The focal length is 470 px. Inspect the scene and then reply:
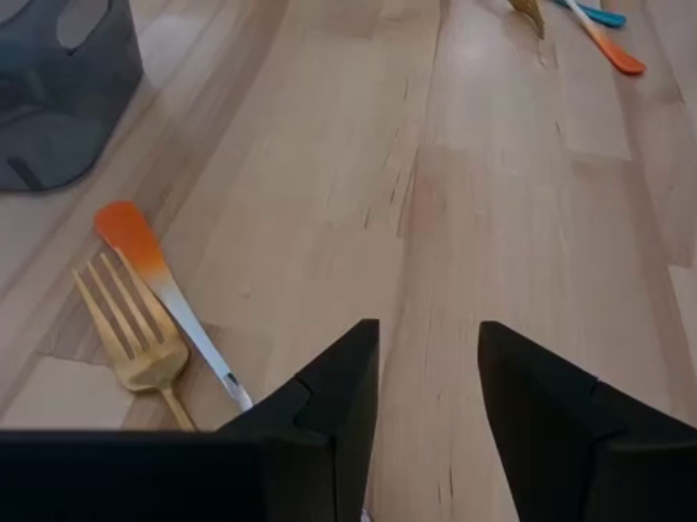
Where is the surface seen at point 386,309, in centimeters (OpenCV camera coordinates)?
(1.8, 2.2, 21.2)

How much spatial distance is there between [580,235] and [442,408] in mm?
125

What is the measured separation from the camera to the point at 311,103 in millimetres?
296

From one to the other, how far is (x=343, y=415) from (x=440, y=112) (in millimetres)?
265

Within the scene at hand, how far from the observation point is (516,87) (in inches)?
12.39

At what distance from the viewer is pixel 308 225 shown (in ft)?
0.784

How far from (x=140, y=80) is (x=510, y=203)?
0.777ft

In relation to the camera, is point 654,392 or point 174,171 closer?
point 654,392

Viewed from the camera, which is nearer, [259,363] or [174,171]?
[259,363]

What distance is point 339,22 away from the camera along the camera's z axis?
353 mm

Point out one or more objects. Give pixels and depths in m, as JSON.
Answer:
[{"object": "grey bin", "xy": [13, 87], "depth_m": 0.203}, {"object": "orange-handled fork", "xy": [164, 290], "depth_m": 0.212}, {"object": "golden fork", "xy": [150, 369], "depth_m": 0.192}]

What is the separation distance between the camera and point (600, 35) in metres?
0.356

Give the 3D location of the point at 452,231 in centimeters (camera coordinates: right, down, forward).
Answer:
(5.4, -1.5, 23.9)

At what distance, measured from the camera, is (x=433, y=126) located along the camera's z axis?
0.287 metres

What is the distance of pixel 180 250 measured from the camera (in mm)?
229

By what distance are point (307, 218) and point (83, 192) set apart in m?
0.112

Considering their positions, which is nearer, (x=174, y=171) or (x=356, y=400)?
(x=356, y=400)

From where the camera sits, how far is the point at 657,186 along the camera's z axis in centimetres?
26.4
